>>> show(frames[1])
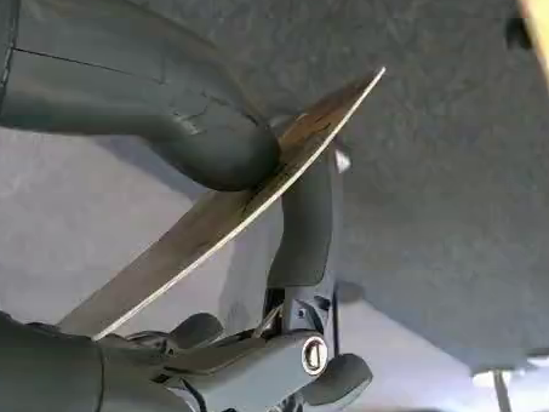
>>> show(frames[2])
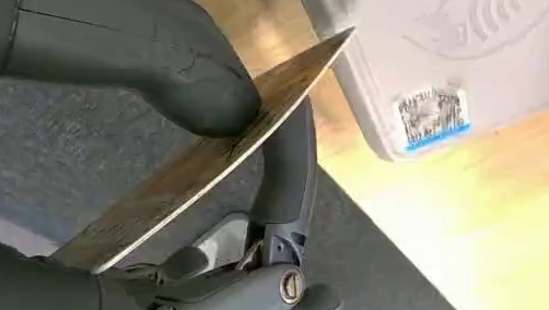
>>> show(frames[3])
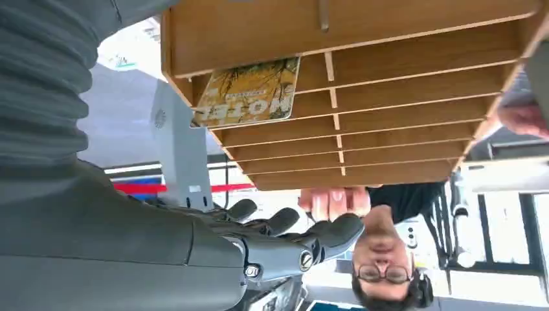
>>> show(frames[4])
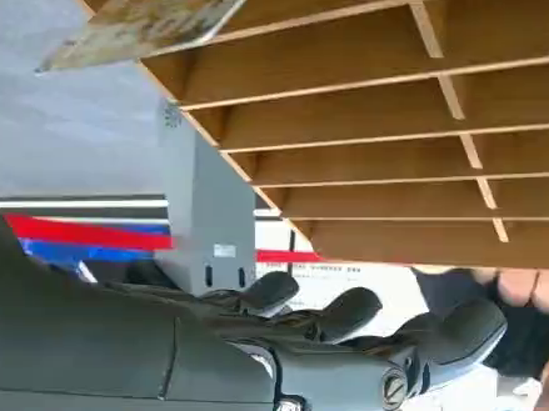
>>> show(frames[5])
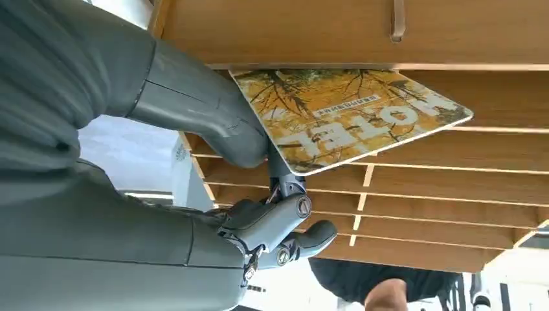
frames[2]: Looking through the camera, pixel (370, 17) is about 13 cm away.
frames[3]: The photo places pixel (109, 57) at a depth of 22 cm.
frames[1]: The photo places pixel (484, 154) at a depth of 155 cm.
